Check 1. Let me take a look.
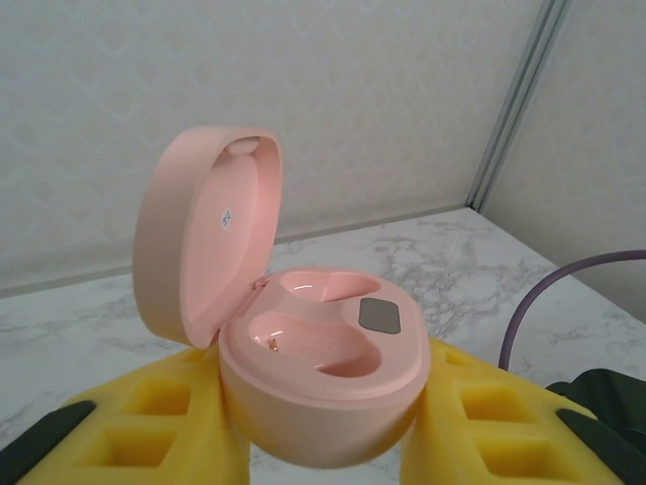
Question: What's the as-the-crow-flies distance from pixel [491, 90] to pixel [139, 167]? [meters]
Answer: 0.658

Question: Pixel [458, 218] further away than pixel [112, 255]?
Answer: Yep

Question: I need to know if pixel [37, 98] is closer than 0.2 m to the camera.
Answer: Nope

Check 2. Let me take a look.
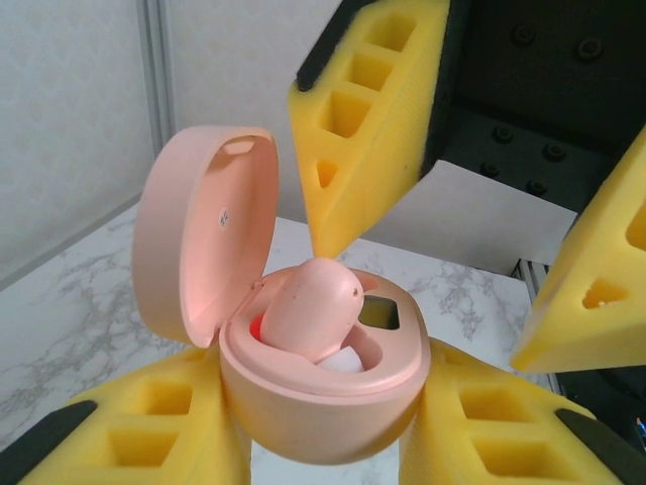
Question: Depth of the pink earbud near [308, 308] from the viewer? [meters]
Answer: 0.065

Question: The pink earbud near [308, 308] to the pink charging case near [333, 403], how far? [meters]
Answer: 0.016

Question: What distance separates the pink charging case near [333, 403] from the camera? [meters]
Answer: 0.055

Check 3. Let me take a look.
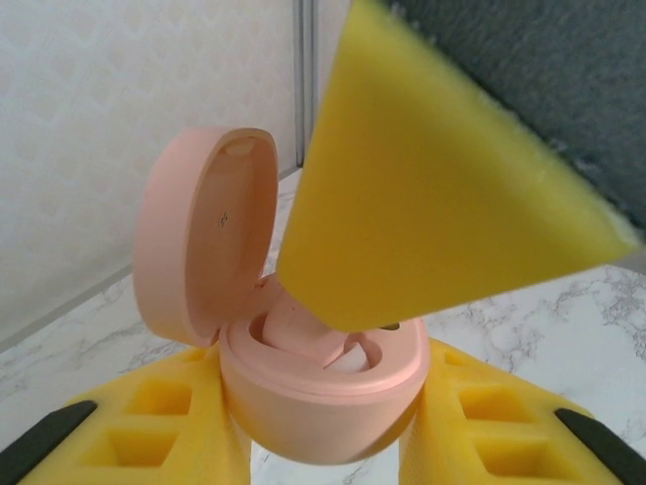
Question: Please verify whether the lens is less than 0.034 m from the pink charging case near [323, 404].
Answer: Nope

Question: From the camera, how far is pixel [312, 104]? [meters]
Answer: 0.816

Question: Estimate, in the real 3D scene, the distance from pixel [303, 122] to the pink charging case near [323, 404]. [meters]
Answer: 0.826

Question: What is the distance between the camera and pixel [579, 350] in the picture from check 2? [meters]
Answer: 0.064

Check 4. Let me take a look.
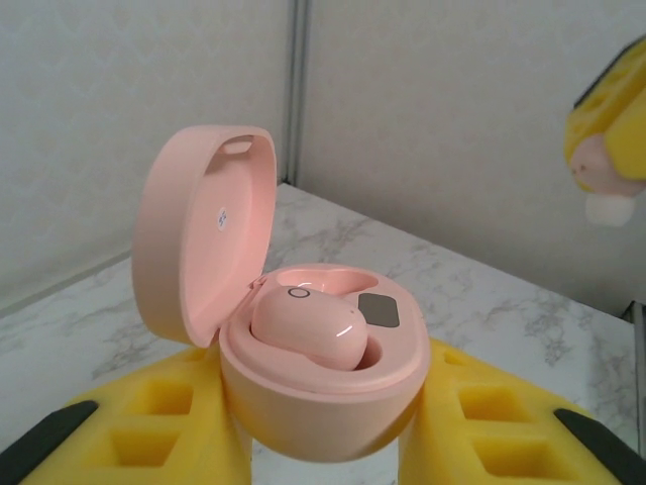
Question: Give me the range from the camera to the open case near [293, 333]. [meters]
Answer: 0.064

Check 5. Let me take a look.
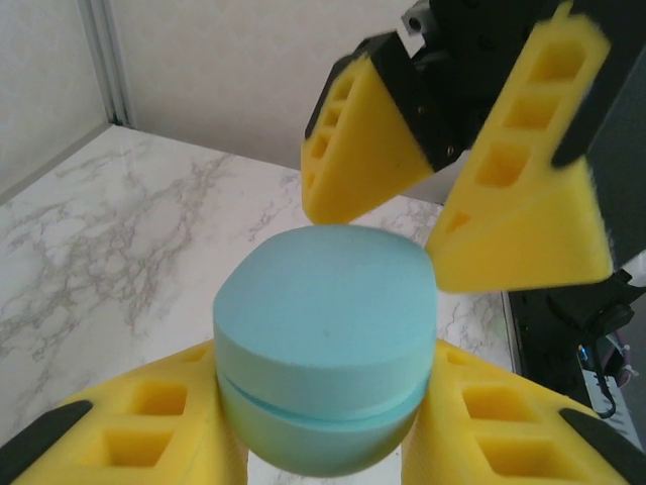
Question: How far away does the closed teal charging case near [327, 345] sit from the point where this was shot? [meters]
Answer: 0.060

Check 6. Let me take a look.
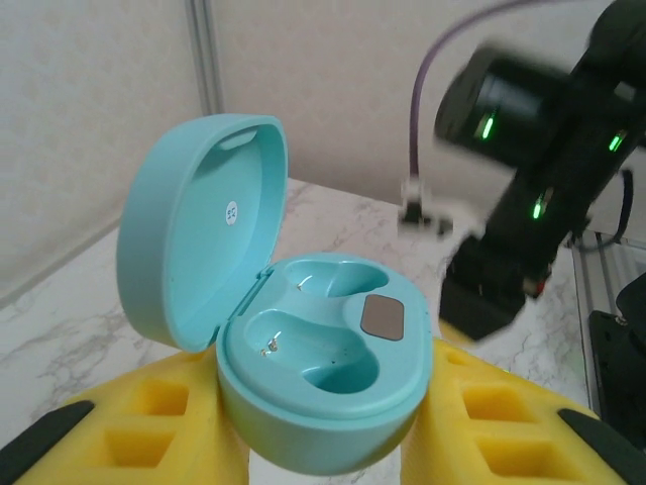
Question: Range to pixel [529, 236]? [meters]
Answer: 0.284

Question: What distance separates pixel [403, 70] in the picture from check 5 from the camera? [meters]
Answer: 0.151

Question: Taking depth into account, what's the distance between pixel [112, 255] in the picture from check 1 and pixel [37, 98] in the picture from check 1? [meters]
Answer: 0.227

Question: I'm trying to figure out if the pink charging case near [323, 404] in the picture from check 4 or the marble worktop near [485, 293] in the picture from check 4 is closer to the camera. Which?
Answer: pink charging case

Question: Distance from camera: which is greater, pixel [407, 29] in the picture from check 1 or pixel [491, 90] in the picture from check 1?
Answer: pixel [491, 90] in the picture from check 1

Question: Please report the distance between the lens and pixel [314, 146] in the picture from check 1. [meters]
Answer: 0.632

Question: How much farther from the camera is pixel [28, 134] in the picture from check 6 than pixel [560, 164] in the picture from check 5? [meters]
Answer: 0.444

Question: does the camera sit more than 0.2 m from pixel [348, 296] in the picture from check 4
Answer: Nope

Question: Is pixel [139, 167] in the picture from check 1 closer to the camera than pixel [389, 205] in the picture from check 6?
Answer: Yep

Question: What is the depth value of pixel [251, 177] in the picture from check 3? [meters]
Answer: 0.100

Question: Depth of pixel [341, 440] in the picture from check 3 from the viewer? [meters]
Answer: 0.060

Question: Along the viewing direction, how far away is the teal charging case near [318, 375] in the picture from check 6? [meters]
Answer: 0.072

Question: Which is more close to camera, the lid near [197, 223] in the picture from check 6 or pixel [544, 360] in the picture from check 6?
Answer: lid near [197, 223] in the picture from check 6

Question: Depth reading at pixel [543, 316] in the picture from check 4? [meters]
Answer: 0.611

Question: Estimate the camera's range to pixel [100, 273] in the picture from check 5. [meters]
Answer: 0.485

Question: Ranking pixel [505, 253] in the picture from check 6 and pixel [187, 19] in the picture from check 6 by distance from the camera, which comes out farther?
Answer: pixel [187, 19] in the picture from check 6

